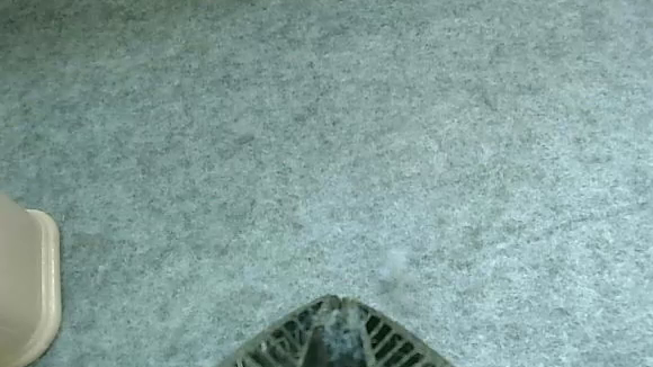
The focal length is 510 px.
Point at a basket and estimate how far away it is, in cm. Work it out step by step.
Pixel: (24, 280)
Edges: (30, 209), (30, 363)
Apparent span = 363 - 209 = 154 px
True span ≈ 6.5 cm
Depth = focal length * true span / apparent span = 510 * 6.5 / 154 = 21.5 cm
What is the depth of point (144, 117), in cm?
25.4
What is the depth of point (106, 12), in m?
0.294
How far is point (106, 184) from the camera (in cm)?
23.6
